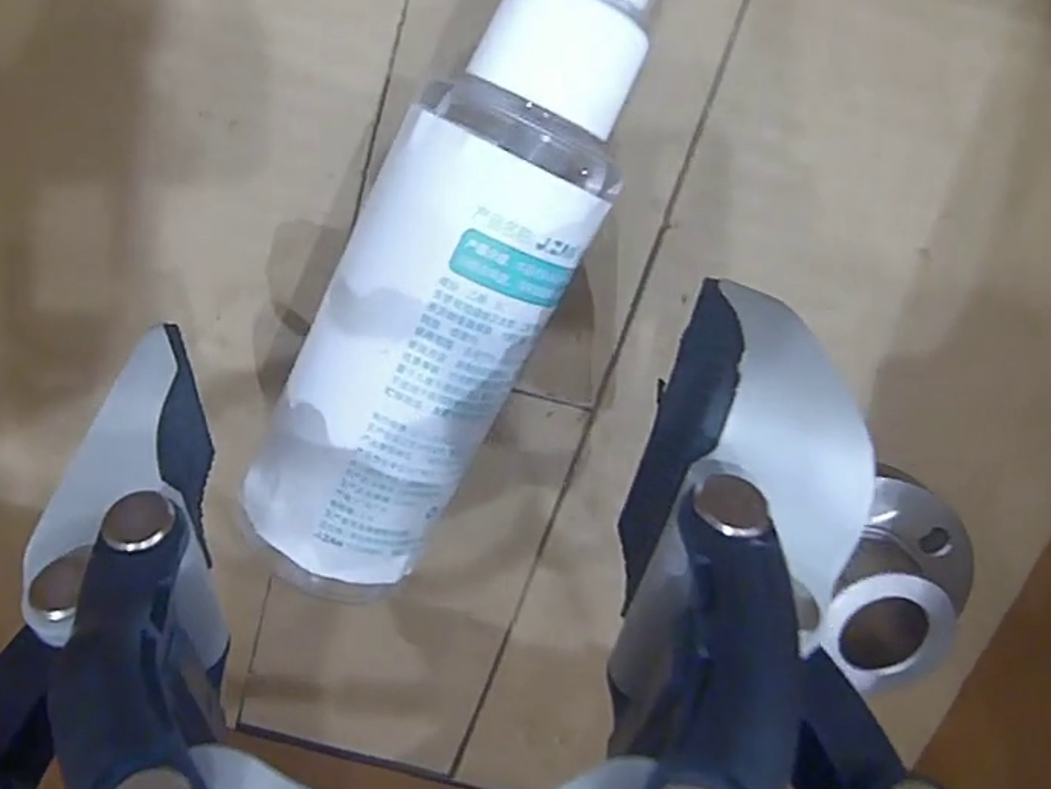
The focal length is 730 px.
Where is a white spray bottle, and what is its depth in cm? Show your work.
Pixel: (470, 292)
Edge pixels: (390, 145), (586, 254)
Size in the image = sqrt((586 - 390)^2 + (254 - 145)^2) = 224 px
Physical size: about 3.6 cm
Depth = focal length * physical size / size in the image = 730 * 3.6 / 224 = 11.7 cm
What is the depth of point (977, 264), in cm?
14.5
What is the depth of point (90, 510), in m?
0.09
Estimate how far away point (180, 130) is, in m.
0.15
